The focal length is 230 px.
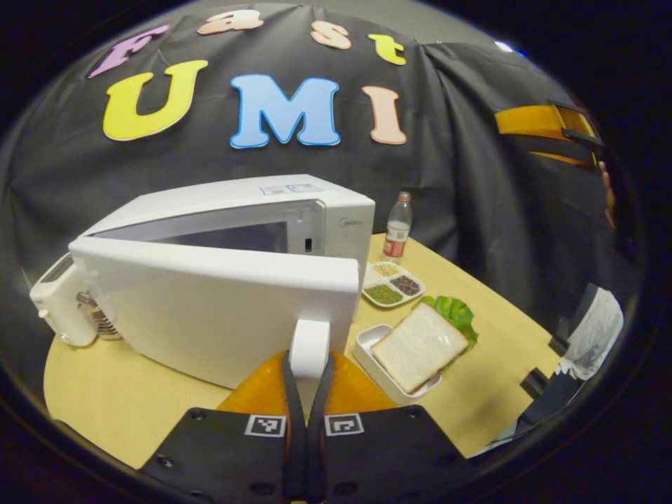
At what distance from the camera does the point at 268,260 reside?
5.19 inches

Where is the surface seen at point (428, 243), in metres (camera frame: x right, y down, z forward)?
(0.438, -0.044, 0.988)

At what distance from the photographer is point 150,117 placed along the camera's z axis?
34.5cm

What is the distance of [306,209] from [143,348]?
1.133ft

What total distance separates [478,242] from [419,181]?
1.367 ft

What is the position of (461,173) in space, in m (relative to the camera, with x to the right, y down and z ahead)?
(0.604, -0.413, 0.871)

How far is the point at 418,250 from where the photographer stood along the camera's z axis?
28.70 inches

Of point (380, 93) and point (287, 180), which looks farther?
point (380, 93)

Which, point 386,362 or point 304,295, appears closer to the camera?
point 304,295

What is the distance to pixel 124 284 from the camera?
5.10 inches

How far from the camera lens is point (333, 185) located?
1.293 ft

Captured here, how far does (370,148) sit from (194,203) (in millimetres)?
673

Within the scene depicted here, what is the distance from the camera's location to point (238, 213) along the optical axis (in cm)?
25.9

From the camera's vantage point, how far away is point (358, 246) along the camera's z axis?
33.7cm

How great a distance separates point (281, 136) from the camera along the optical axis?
0.585 m

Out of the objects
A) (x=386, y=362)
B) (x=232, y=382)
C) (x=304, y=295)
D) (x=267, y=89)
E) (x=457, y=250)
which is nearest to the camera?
(x=304, y=295)

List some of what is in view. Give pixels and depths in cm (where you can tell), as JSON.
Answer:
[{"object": "white microwave", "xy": [247, 210], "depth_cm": 26.3}, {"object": "sandwich", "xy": [417, 344], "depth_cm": 27.6}, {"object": "small bottle", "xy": [396, 227], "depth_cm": 57.9}, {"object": "small white tray", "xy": [366, 343]}, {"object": "wooden table", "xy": [121, 406]}, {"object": "white toaster", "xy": [58, 308]}]

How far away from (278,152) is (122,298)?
0.613 metres
